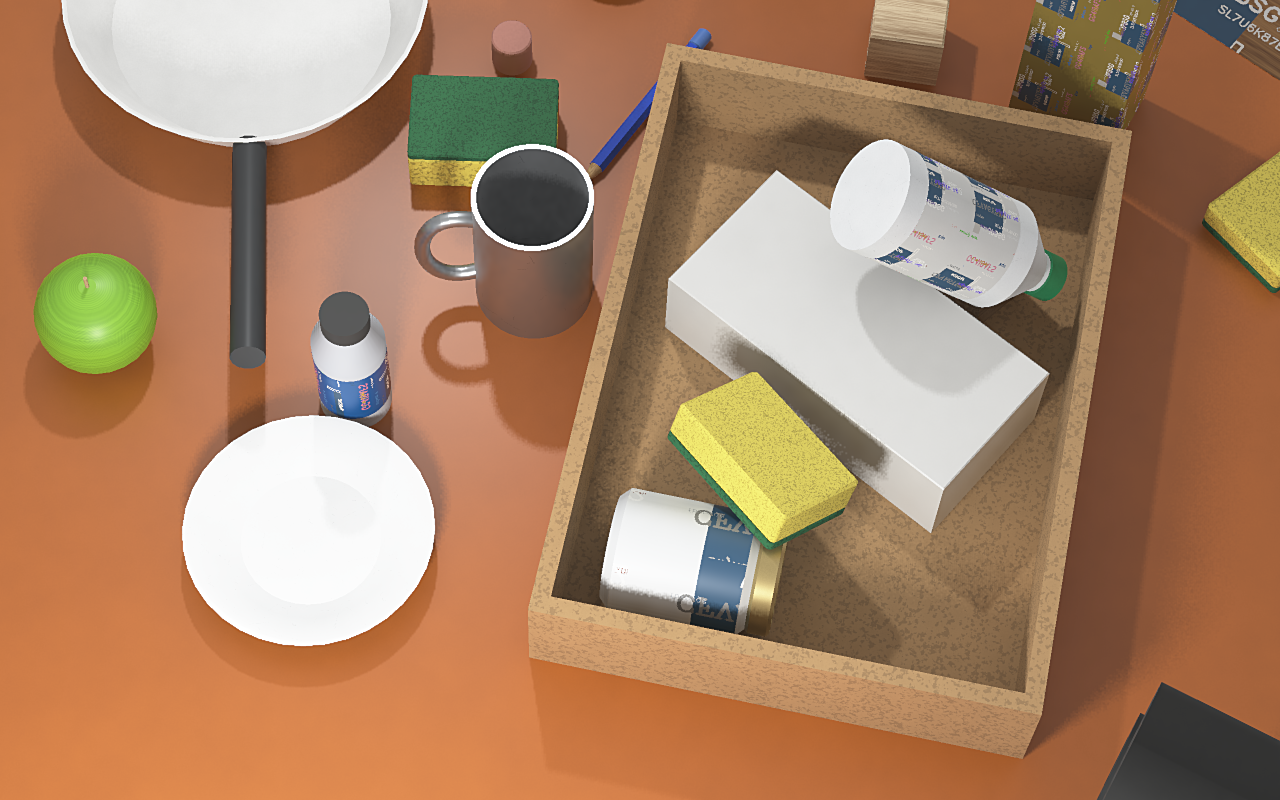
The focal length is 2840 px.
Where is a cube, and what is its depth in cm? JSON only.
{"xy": [907, 40], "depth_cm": 185.4}
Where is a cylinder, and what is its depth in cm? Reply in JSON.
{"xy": [511, 47], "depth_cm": 186.8}
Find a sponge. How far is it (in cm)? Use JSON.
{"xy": [762, 460], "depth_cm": 166.2}
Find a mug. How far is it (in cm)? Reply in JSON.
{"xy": [524, 214], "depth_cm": 180.4}
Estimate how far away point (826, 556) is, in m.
1.738
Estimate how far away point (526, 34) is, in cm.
187.3
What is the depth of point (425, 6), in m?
1.860
